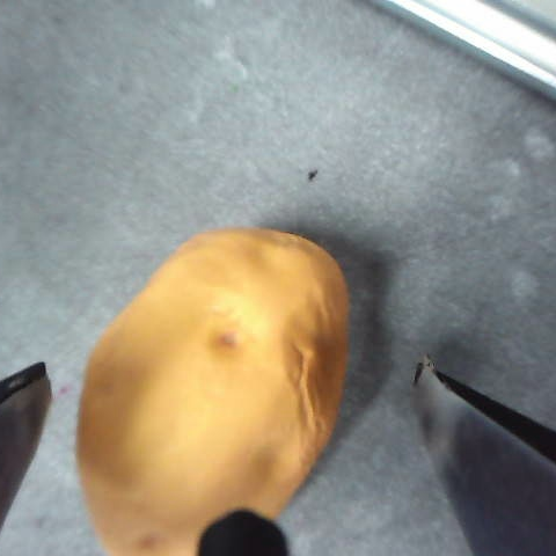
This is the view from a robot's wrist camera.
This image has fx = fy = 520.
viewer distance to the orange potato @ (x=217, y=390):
11.1cm.
